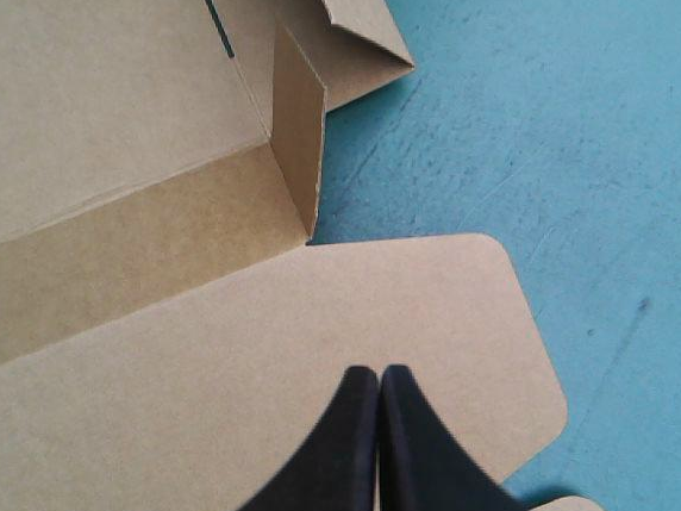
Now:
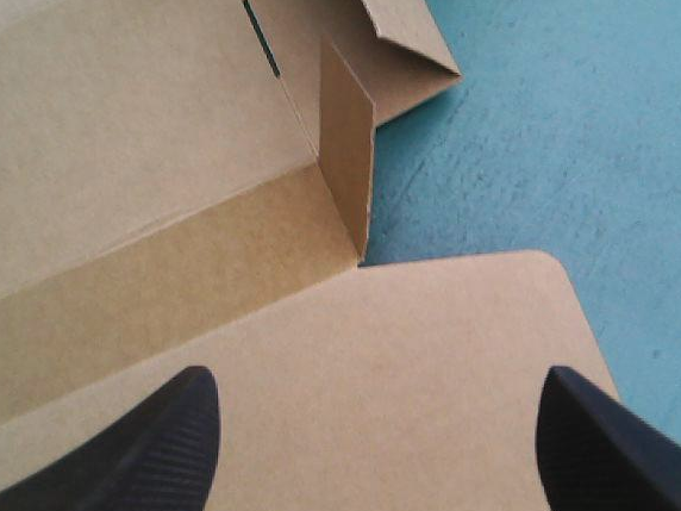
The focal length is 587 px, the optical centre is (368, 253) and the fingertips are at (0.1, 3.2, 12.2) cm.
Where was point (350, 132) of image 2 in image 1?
[302, 116]
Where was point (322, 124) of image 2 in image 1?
[274, 106]
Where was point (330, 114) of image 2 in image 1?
[282, 97]
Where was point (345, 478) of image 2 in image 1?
[288, 446]
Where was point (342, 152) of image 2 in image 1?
[293, 135]
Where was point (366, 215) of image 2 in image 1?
[315, 195]
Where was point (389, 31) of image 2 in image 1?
[343, 19]
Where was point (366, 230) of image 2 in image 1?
[315, 210]
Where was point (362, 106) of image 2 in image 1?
[314, 91]
